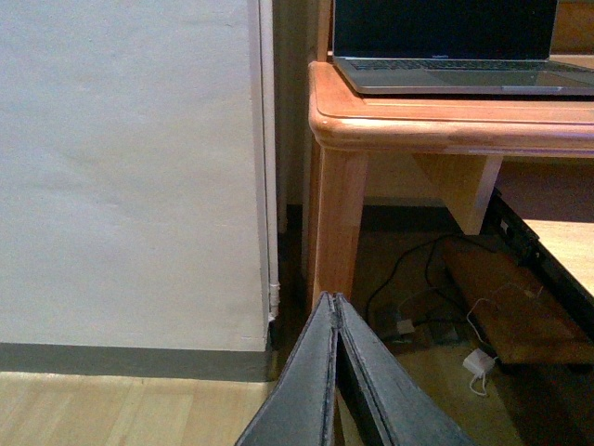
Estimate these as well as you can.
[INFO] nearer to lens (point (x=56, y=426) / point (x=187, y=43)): Point (x=187, y=43)
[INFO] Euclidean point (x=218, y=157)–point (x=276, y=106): 141 mm
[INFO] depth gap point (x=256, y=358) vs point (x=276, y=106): 235 mm
